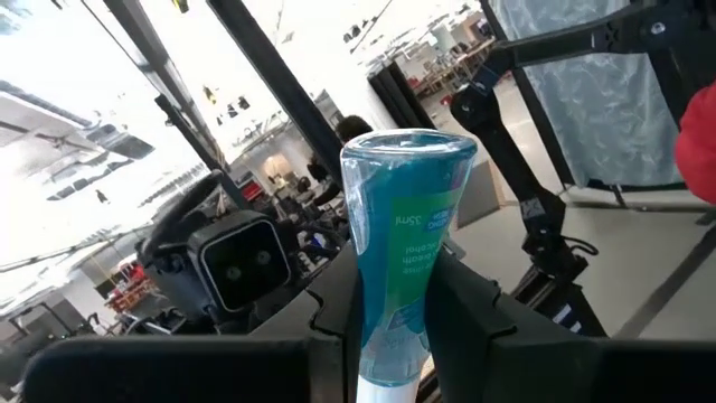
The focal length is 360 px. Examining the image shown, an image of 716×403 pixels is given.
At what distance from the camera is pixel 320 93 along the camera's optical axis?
414.4cm

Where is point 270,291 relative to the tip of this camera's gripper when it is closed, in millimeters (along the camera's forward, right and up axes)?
(120, -67, -36)

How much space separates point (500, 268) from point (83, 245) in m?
3.999

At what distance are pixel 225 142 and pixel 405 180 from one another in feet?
13.612

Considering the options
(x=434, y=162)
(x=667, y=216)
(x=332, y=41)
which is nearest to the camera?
(x=434, y=162)

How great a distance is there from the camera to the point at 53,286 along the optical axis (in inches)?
143.34

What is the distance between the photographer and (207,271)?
223mm

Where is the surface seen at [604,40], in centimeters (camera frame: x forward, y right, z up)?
(49.4, 33.7, 22.6)

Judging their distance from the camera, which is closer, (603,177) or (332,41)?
(603,177)

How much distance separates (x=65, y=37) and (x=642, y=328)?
3.372 metres

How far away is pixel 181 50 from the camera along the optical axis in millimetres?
3282

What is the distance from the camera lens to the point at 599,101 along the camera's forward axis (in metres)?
1.799

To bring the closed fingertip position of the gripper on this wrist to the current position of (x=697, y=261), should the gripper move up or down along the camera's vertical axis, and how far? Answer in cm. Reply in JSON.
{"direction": "down", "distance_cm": 22.1}

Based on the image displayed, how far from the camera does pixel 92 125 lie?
315.7 centimetres

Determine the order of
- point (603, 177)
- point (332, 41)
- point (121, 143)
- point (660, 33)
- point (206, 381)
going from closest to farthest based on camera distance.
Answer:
point (206, 381), point (660, 33), point (603, 177), point (121, 143), point (332, 41)

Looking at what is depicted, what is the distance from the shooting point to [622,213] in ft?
6.778

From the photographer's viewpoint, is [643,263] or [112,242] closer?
[643,263]

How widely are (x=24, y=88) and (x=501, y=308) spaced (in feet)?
10.732

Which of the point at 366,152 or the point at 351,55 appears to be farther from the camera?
the point at 351,55

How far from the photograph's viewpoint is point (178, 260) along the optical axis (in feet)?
0.822

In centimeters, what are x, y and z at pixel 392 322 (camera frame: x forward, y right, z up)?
(9.7, 0.9, -3.2)

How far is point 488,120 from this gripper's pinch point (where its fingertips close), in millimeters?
540

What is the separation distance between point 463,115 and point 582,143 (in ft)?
5.962

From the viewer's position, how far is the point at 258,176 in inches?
156.32

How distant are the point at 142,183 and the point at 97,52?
1.634 meters

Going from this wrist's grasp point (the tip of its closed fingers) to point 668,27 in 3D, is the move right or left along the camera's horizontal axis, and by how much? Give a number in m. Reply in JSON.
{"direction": "right", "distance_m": 0.382}

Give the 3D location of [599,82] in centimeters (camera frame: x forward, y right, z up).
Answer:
(174.1, 116.1, 59.6)
